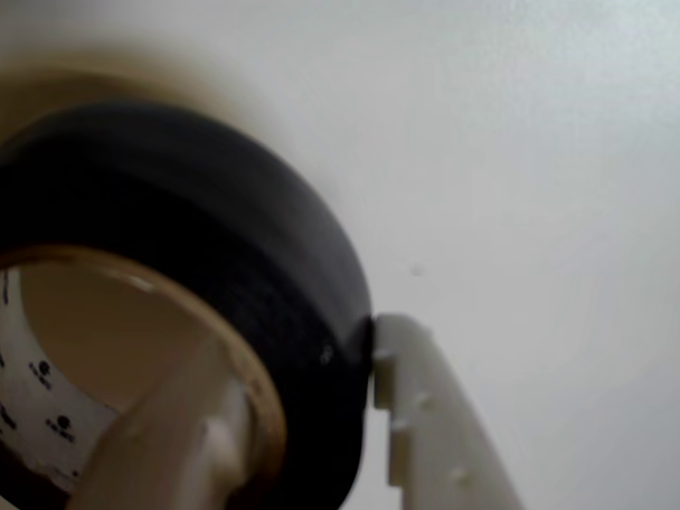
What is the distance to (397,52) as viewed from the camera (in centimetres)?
10.0

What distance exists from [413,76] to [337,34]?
0.101 feet

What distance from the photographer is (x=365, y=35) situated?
97 mm

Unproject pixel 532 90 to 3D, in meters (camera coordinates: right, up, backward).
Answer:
(0.071, 0.061, -0.106)

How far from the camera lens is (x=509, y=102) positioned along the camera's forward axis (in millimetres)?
107

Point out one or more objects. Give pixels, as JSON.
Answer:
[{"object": "black tape roll", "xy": [200, 235]}]

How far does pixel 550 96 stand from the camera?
0.351ft

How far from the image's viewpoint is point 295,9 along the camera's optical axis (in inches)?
3.69

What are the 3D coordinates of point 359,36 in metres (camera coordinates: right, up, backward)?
(0.007, 0.077, -0.098)

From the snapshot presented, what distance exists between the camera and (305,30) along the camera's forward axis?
9.7 centimetres

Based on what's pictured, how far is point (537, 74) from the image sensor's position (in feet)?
0.34

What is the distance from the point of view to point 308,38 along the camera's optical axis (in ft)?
0.32
